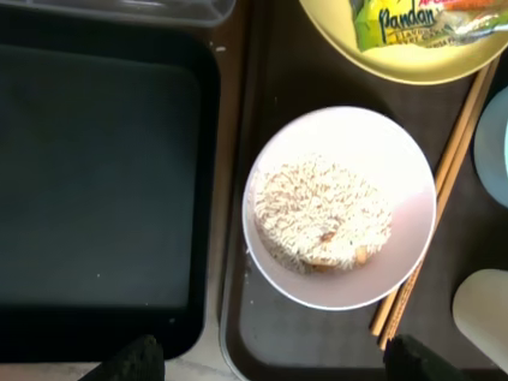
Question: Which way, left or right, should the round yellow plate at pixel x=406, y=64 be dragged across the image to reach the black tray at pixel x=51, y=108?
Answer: left

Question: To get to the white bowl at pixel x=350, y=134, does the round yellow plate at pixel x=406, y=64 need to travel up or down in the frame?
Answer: down

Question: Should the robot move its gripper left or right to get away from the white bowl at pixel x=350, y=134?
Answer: left

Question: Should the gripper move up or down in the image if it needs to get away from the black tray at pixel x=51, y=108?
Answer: down

